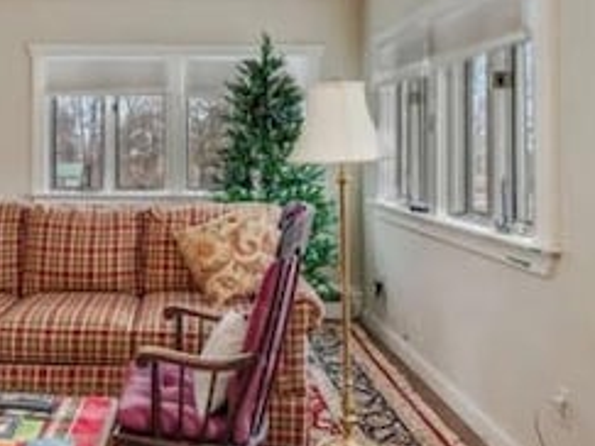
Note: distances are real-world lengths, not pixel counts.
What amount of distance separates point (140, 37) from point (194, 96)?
58 centimetres

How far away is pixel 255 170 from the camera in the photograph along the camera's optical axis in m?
5.39

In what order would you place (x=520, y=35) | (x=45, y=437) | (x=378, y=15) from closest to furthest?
(x=45, y=437) < (x=520, y=35) < (x=378, y=15)

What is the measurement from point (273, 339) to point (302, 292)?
904 mm

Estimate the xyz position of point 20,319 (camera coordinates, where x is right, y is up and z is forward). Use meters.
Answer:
(-1.15, -0.40, 3.19)

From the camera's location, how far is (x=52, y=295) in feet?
12.2

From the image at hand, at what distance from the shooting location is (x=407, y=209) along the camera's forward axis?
15.6ft

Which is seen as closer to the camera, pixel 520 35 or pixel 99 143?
pixel 520 35

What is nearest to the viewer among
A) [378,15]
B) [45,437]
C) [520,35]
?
[45,437]

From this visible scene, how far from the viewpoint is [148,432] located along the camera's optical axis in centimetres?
250

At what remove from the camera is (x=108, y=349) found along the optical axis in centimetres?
317

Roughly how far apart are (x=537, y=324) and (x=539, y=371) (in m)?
0.16

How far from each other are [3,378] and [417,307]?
7.61 feet

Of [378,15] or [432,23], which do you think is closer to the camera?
[432,23]

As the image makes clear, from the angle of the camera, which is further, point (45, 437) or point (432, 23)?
point (432, 23)

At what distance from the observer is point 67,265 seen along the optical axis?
149 inches

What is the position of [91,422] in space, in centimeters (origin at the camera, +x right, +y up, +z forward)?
(-51, -49, 193)

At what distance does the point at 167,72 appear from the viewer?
576 centimetres

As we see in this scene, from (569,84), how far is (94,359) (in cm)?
202

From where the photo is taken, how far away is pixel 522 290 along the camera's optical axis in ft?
10.4

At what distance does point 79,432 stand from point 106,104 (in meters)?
4.24

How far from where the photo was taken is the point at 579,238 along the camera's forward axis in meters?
2.73

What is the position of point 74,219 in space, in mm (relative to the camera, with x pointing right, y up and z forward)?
(-1129, 19, 3905)
